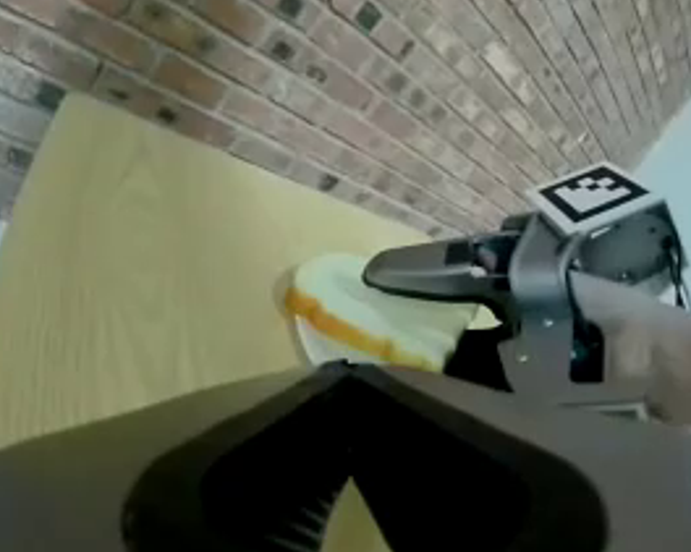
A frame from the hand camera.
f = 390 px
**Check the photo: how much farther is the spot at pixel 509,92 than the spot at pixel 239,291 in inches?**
around 19.4 inches

